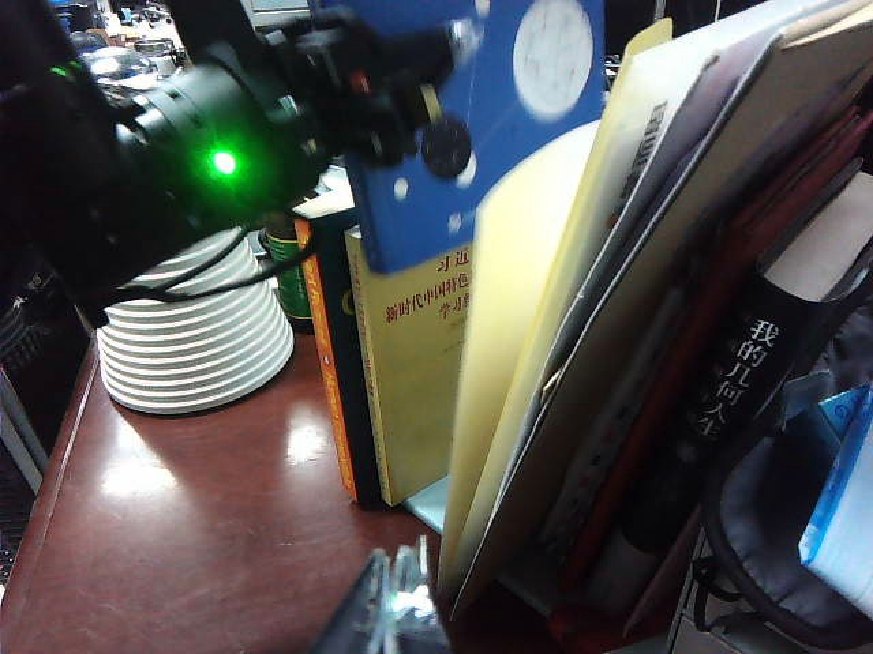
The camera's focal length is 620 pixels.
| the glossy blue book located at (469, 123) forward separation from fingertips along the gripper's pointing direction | 26.2 cm |
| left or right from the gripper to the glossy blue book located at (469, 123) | right |
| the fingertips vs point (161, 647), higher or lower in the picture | higher |
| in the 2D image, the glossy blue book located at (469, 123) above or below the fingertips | above |
